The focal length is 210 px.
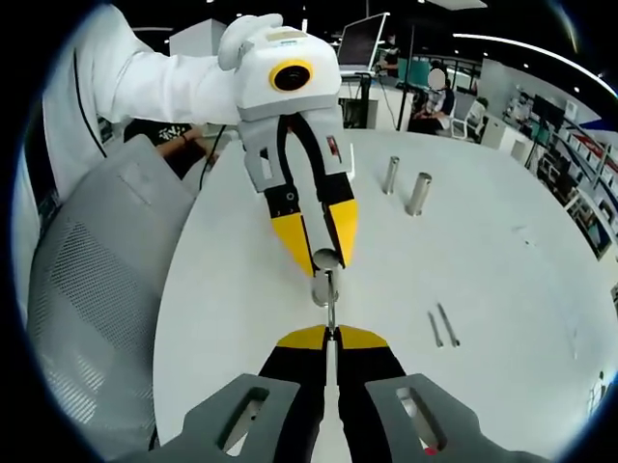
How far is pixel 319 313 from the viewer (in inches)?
7.29

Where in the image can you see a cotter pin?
(330, 307)

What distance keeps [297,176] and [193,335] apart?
0.962 feet

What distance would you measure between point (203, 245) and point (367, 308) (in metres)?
0.22

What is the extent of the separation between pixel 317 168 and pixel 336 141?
2.6cm

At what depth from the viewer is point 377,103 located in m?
1.68

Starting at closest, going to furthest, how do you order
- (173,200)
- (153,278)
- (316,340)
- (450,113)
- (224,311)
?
(316,340) < (224,311) < (153,278) < (173,200) < (450,113)

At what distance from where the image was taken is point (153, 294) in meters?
0.20

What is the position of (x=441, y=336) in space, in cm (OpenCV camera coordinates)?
(12.0, 9.9, 16.0)

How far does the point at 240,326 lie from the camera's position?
172 millimetres

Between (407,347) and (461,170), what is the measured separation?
44.5 cm

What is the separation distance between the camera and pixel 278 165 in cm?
13.9

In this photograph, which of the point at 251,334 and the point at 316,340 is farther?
the point at 251,334

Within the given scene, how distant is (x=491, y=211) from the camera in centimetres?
29.5

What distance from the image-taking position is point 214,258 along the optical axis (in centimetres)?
22.7

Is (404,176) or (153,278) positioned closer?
(153,278)

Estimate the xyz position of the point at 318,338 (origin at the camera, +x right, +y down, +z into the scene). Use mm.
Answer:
(-1, 50, 92)

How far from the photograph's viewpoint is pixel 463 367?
0.13 m
